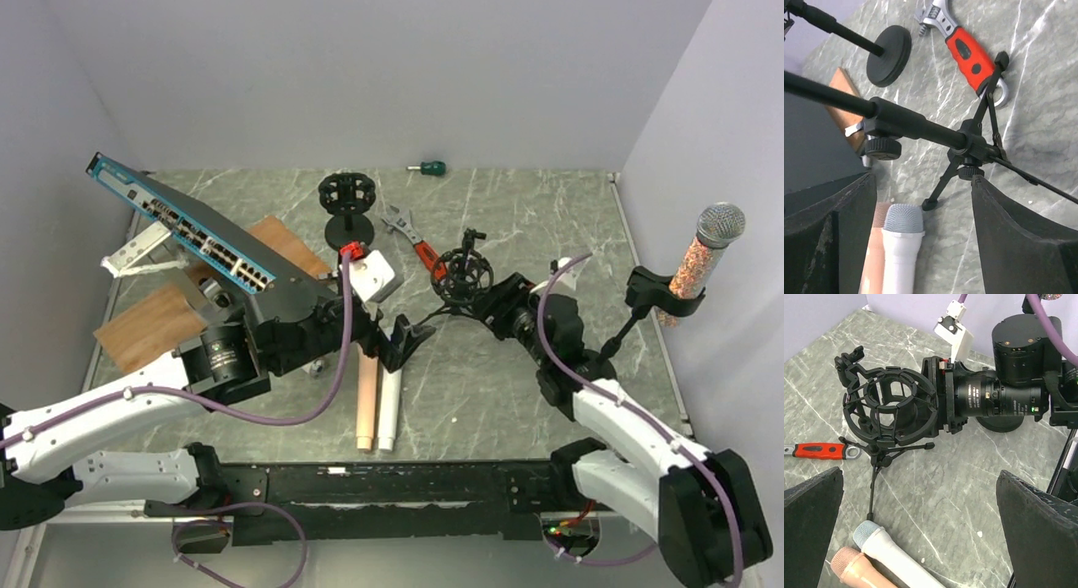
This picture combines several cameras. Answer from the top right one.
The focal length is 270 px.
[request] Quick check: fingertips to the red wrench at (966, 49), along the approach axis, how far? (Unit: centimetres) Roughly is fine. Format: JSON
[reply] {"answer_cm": 21}
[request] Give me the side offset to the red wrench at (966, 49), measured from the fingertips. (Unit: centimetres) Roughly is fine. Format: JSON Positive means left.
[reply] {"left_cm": -4}
